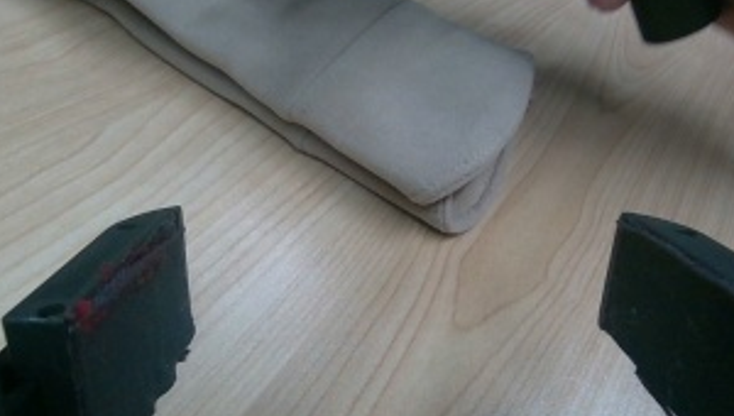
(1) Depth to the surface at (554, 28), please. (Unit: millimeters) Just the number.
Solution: 266
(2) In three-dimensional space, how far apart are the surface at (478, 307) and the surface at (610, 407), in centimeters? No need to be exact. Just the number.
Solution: 4
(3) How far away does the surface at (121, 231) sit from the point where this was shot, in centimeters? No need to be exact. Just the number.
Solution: 9
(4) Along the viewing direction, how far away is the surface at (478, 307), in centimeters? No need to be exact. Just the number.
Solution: 15
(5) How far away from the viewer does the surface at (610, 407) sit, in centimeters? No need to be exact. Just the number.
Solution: 13
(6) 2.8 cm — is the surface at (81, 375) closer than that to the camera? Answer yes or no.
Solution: no
